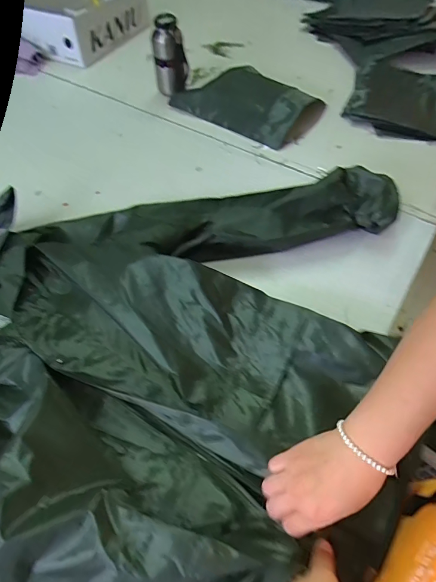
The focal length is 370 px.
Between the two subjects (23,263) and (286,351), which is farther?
(23,263)

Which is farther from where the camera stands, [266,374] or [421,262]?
[421,262]

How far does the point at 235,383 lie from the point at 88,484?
0.208m

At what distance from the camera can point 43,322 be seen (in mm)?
542

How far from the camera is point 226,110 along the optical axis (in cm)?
84.4

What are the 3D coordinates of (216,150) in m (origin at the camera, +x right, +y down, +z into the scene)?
(-0.003, -0.310, 0.826)

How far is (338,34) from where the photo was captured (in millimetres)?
1158

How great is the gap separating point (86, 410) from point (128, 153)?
0.568 m

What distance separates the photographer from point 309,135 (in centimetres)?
83.9

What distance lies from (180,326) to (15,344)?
23.6cm

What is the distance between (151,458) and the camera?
448mm

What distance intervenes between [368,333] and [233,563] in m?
0.336

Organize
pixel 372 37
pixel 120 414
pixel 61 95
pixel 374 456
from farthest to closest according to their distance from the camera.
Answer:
1. pixel 372 37
2. pixel 61 95
3. pixel 120 414
4. pixel 374 456

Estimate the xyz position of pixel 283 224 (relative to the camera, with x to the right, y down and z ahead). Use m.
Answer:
(0.108, -0.108, 0.607)

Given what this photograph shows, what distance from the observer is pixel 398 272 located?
0.630 meters

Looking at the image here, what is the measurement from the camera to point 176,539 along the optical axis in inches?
14.06

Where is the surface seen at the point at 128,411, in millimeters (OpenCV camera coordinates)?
(-116, 156, 482)

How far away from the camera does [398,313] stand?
57.1cm

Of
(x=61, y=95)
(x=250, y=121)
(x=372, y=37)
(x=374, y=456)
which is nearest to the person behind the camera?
(x=374, y=456)

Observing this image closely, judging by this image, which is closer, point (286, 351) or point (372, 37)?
point (286, 351)

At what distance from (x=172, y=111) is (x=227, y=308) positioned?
23.83 inches

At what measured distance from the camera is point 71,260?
0.573 meters

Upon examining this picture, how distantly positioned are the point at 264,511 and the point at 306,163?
0.657 metres
